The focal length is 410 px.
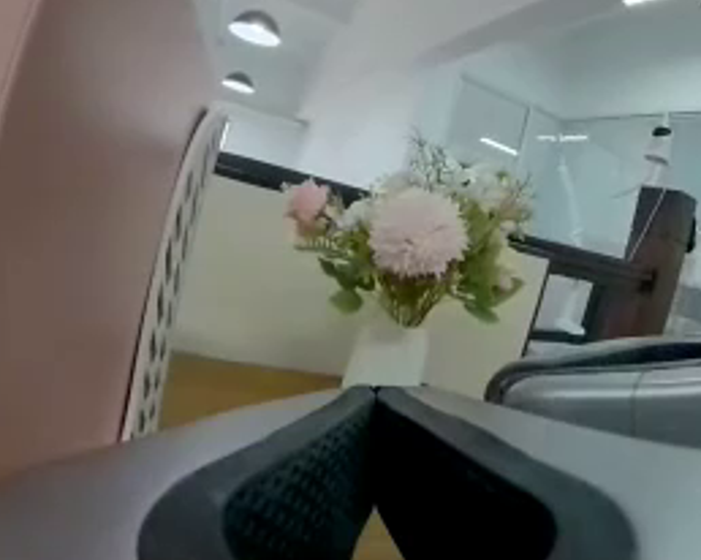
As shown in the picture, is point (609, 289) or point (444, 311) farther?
point (609, 289)

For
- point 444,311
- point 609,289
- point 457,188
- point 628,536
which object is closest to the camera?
point 628,536

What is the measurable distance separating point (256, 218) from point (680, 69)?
3618mm

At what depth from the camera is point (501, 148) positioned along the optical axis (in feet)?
12.102

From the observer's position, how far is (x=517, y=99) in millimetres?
3551

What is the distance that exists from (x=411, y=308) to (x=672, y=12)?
3.741 meters

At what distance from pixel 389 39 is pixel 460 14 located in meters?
1.221

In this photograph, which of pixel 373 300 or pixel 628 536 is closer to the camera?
pixel 628 536

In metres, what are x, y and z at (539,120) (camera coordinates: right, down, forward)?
(1.940, -1.569, 3.703)

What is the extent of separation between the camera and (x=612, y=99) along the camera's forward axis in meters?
3.029

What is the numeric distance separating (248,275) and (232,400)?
0.171 metres

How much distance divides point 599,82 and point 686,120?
37.77 inches

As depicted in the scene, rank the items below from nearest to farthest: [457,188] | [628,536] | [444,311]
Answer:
1. [628,536]
2. [457,188]
3. [444,311]

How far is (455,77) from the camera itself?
331.3 cm

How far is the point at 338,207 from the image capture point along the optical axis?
36.2 cm

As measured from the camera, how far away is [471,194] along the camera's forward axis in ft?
1.087

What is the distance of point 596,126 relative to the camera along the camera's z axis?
131.22 inches

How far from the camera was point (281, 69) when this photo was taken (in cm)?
590.4

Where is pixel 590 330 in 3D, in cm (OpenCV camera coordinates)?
(66.3, 16.2, 105.8)

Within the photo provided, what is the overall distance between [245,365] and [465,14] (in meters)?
2.500

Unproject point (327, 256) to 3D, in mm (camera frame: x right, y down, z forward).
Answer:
(-21, -20, 370)

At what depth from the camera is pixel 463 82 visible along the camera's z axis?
337.8 centimetres

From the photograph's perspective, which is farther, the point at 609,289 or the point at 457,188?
the point at 609,289
